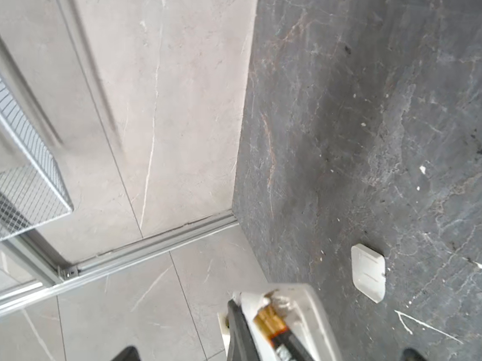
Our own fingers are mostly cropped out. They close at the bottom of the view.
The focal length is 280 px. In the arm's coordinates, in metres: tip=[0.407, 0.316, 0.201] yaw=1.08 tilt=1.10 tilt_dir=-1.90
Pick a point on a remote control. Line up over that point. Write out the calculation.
Remote control: pixel (310, 329)
Spot straight below the gripper: (314, 334)
Gap right in the picture ≈ -0.002 m
Gap up in the picture ≈ -0.001 m
Picture right, in the arm's axes = (cos(yaw), sin(yaw)) = (cos(1.08), sin(1.08)) = (0.471, 0.882)
Picture up, in the arm's axes = (-sin(yaw), cos(yaw)) = (-0.882, 0.471)
Move = gap right · picture right + gap up · picture up = -0.002 · (0.471, 0.882) + (-0.001) · (-0.882, 0.471) = (0.000, -0.002) m
Target = tip + move = (0.407, 0.316) + (0.000, -0.002) = (0.407, 0.314) m
Length of the move = √(0.000² + (-0.002)²) = 0.002 m
Already lined up (within 0.02 m)? 0.002 < 0.02, so yes
